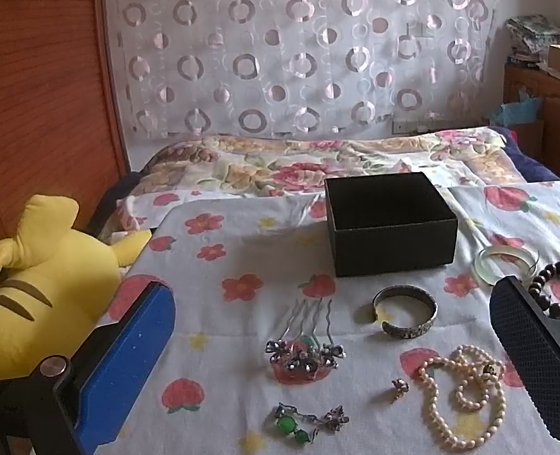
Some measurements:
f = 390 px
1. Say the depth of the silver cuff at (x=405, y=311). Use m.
0.343 metres
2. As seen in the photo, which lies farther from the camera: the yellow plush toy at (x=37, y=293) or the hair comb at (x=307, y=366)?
the yellow plush toy
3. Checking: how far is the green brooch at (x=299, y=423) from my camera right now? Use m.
0.256 metres
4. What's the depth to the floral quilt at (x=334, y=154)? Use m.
1.449 metres
